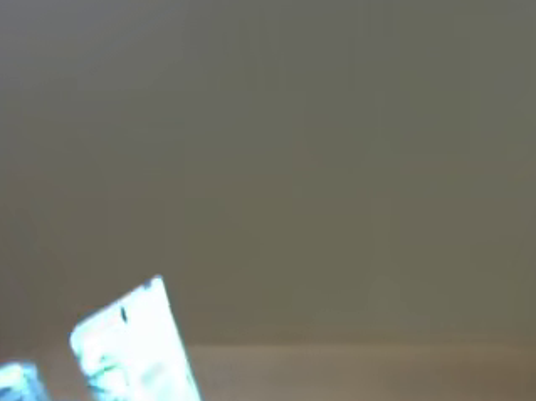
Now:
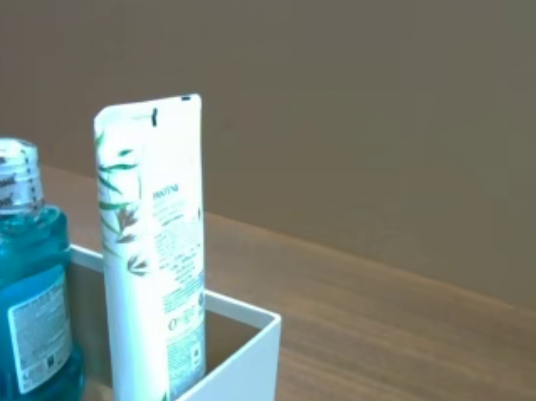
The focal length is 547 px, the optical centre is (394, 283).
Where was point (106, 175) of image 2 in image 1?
[94, 381]
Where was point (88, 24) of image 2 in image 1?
[65, 215]
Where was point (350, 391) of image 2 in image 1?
out of view
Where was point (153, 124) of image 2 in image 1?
[125, 320]
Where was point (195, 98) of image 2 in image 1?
[157, 281]
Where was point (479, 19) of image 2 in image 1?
[399, 107]
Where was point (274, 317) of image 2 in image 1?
out of view
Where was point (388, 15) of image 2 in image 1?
[320, 129]
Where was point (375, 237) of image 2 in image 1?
[372, 323]
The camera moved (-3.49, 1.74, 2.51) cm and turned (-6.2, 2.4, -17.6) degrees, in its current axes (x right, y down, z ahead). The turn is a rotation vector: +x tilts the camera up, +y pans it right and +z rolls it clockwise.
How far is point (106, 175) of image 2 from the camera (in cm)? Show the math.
In image 1: (94, 381)
Lens distortion: small
With the camera's turn undone = (94, 381) rotated by (6.2, -2.4, 17.6) degrees = (58, 223)
Shift in x = 58 − 106 = -48 px
Pixels from centre = 58 − 394 = -336 px
Depth = (focal length × move right − pixels from centre × move ahead) / shift = (547 × (-3.49) − (-336) × 2.51) / (-48) = (-1909.03 − (-843.36)) / (-48) = -1065.67 / (-48) = 22.2 cm
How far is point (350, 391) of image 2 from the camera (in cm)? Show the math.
In image 1: out of view, so can't triangulate
Estimated depth ≈ 42.7 cm
